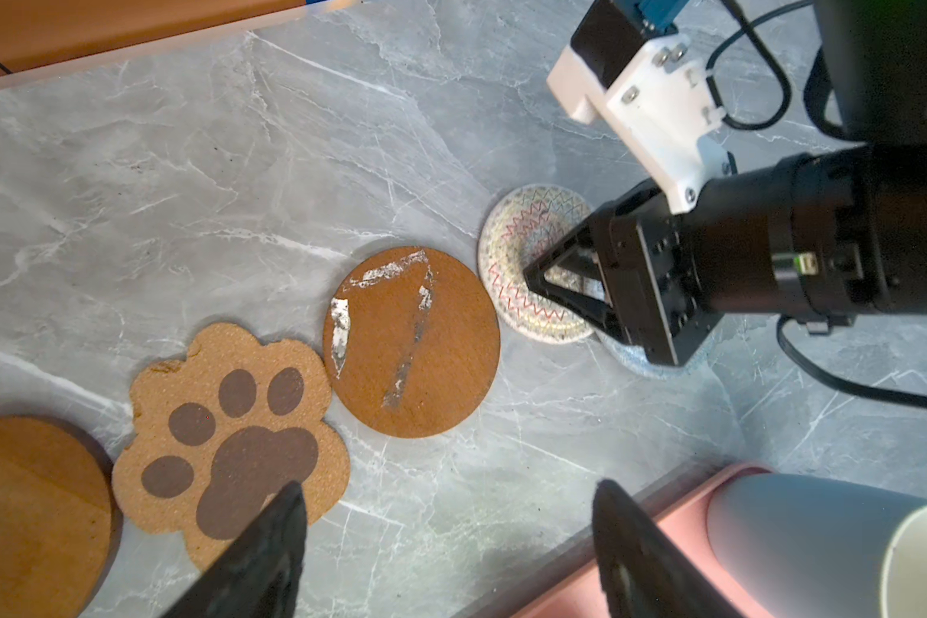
> What's the gripper-frame vertical offset between the gripper's line and the plain brown disc located at 6,510? In mm, please.
Go 95 millimetres down.
> Where does the cream patterned woven round located at 538,212 sit relative to the end effector, in its frame, along all three axes? In mm, please.
Shift 65 millimetres right, 0 millimetres up and 209 millimetres forward.
> Which way to the paw-print coaster located at 235,434 from the tool tip, left or right?
My answer: left.
> Distance, please: fingertips to the scuffed brown disc located at 412,335. In mm, please.
The gap is 153 millimetres.
> Estimate the left/right move needed to align the gripper with the plain brown disc located at 6,510. In mm, please.
Around 216 millimetres left.
> How far in front of the end effector tip, along its axis, is the plain brown disc located at 6,510? In mm, please.
Roughly 67 millimetres ahead of the tips.
